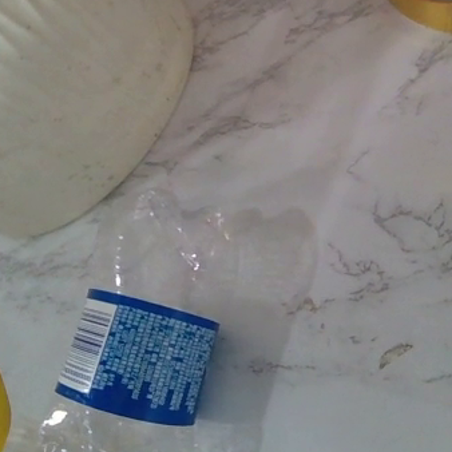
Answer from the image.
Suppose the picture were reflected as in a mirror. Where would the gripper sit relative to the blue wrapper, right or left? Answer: left
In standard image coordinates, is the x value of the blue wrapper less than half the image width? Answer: yes
